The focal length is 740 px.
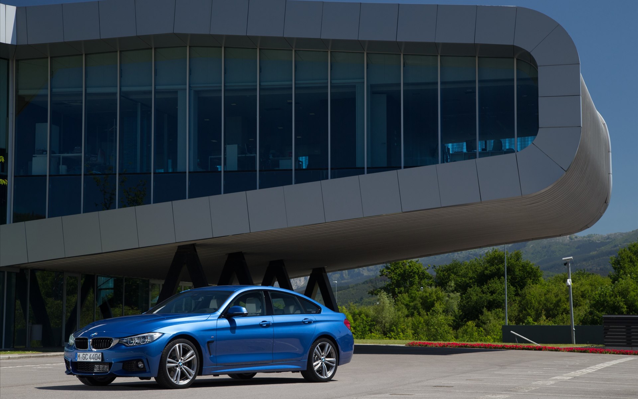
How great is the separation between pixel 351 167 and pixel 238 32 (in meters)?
5.89

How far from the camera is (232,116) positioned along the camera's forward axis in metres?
25.6

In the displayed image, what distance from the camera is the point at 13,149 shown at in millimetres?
26812

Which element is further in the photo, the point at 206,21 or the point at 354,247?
the point at 354,247

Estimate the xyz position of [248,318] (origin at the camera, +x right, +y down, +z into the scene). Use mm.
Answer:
(-1020, 1711, 10695)

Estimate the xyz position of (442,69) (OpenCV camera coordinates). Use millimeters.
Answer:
(4140, -4375, 24906)

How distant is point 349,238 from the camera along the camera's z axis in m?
26.4

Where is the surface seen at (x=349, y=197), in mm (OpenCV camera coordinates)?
(893, -74, 21984)

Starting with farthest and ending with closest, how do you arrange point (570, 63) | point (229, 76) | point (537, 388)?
point (229, 76) → point (570, 63) → point (537, 388)

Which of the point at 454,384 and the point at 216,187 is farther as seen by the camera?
the point at 216,187

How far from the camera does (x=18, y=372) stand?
14.0 metres

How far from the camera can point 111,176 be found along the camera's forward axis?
85.5ft

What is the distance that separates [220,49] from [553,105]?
37.7 feet

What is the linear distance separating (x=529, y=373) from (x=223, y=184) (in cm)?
1403

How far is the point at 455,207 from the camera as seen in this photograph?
21.7m

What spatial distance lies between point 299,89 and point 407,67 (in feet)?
12.3

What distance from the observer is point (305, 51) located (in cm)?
2562

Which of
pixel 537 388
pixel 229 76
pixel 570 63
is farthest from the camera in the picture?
pixel 229 76

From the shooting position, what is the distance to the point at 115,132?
26.3m

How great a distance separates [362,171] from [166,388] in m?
15.9

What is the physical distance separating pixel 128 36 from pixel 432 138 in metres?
10.9

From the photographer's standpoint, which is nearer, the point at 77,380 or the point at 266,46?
the point at 77,380

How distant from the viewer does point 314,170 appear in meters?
25.0
